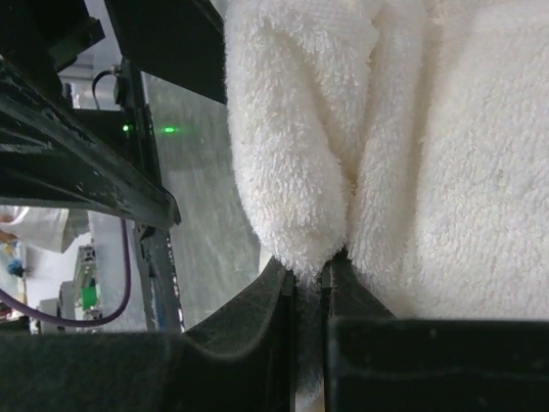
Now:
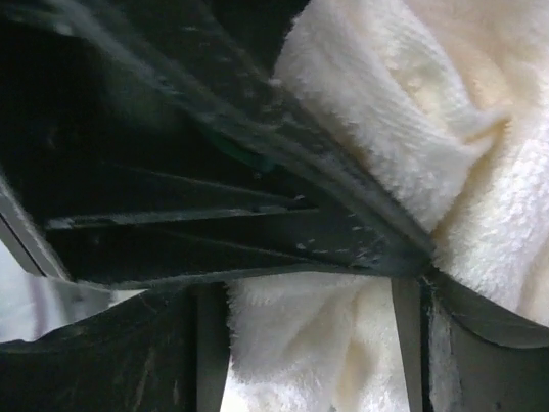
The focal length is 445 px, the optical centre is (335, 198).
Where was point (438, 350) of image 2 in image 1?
on the gripper
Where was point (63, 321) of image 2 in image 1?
[144, 294]
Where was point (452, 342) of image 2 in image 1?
on the gripper
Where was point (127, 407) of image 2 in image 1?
on the gripper
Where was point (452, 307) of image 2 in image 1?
on the gripper
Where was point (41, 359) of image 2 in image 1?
on the gripper
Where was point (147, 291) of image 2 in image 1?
on the gripper
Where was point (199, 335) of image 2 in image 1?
on the gripper
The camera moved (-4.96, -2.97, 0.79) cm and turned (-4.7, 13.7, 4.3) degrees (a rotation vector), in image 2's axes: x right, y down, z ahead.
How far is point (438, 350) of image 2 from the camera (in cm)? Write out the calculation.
Match in image 1: it moves with the camera, so can't triangulate
Depth by eye ~ 7.2 cm
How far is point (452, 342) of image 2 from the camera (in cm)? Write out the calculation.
Match in image 1: it moves with the camera, so can't triangulate
Depth by eye ~ 6.4 cm
